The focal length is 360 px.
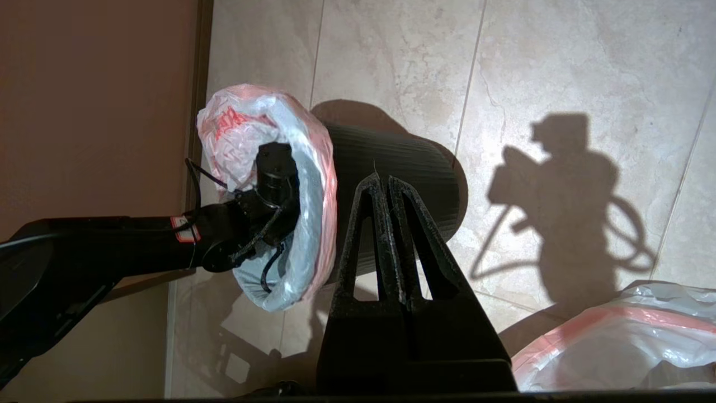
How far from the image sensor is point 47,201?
25.65 inches

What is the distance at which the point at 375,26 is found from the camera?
660mm

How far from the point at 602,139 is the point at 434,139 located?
0.247 m

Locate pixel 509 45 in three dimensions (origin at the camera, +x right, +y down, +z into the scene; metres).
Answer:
(0.237, -0.248, 0.561)

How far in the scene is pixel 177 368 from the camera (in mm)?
1001

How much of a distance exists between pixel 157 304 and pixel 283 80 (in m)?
0.675

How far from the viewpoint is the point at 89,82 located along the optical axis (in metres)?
0.666

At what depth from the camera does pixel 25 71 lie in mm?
587

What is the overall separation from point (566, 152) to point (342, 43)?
1.452 ft

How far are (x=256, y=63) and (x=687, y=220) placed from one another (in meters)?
0.805

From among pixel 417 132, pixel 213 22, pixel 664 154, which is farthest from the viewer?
pixel 213 22

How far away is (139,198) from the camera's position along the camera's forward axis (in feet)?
2.628

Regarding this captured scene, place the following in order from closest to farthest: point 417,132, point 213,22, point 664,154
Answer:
point 664,154
point 417,132
point 213,22

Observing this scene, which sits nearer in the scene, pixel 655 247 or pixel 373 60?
pixel 655 247

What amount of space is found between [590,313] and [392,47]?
1.716ft

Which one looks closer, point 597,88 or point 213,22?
point 597,88

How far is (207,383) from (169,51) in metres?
0.821

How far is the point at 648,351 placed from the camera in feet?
1.471

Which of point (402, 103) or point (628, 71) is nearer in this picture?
point (628, 71)

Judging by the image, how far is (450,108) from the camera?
61.1 cm

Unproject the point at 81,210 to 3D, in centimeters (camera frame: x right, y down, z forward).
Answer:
(-55.3, 1.4, 71.9)

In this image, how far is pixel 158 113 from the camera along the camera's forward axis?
788 millimetres

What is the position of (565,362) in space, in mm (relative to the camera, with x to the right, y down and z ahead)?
(268, 206, 463)
